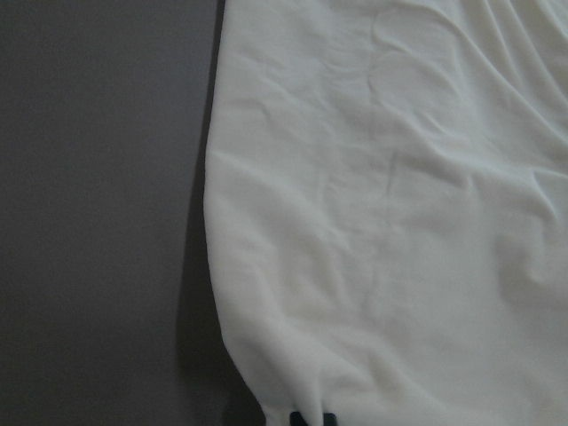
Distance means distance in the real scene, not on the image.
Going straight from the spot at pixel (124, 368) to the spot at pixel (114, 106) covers 102 millimeters.
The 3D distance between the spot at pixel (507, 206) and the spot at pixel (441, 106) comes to 65 millimeters.
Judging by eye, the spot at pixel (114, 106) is 166 millimeters from the camera.
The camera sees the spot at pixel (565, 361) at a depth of 220 millimeters.
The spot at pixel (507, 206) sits 223 millimeters from the camera.
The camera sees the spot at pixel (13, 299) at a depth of 142 millimeters.
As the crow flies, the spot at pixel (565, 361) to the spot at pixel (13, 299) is 262 millimeters.
